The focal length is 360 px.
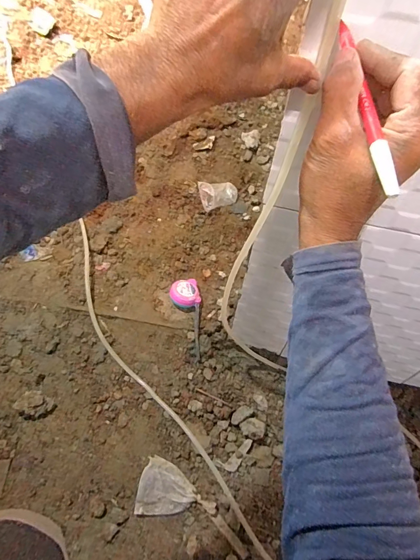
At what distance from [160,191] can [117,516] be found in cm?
76.7

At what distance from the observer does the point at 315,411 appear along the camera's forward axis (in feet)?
0.909

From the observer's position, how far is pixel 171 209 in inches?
39.34

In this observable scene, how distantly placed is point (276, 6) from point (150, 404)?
0.691m

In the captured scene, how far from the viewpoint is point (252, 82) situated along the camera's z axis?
249mm

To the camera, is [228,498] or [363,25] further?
[228,498]

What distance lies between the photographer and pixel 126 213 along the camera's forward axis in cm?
97.3

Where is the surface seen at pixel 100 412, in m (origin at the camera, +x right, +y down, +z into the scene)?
(-0.223, 0.271, 0.726)

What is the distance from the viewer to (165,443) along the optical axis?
696 millimetres

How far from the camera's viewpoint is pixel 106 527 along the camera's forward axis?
631 mm

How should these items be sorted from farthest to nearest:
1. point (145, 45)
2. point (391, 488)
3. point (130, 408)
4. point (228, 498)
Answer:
point (130, 408)
point (228, 498)
point (391, 488)
point (145, 45)

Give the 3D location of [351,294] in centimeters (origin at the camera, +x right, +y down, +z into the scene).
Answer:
(10.7, 1.1, 27.0)

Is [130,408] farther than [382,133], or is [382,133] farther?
[130,408]

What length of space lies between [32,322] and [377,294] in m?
0.700

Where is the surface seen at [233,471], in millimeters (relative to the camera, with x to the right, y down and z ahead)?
(44, 361, 672)

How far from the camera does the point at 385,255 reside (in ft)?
1.487

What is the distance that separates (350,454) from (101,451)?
0.573 meters

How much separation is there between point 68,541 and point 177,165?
0.905m

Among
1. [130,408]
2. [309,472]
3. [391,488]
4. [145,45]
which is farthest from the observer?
[130,408]

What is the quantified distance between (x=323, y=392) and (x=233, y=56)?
0.244 meters

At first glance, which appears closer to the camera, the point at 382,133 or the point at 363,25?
the point at 382,133

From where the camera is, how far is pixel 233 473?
0.670m

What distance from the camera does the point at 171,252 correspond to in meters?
0.906
